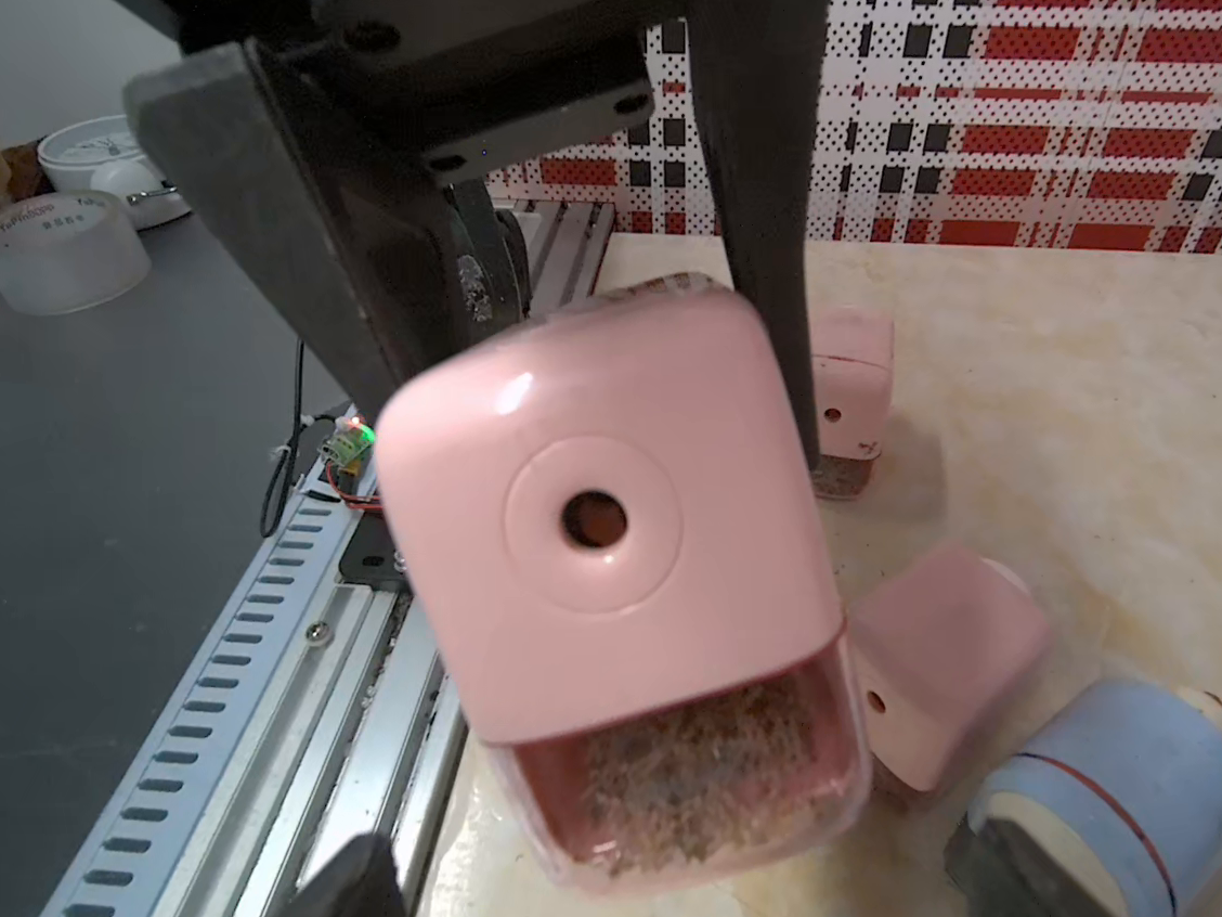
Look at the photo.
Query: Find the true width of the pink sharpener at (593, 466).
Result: about 0.053 m
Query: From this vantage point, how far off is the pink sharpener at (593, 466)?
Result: about 0.091 m
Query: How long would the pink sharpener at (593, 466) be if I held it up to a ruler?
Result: about 0.081 m
